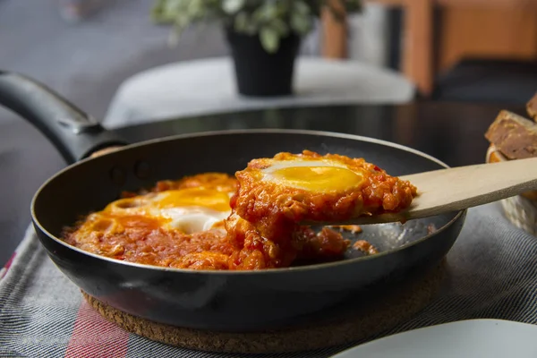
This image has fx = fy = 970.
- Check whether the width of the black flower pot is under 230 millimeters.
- yes
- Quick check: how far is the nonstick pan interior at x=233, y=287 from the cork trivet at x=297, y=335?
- approx. 56 millimeters
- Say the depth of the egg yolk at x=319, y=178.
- approx. 544 millimeters
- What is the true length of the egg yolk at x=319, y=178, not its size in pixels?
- approx. 52 millimeters
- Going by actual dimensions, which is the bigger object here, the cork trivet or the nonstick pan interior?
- the nonstick pan interior
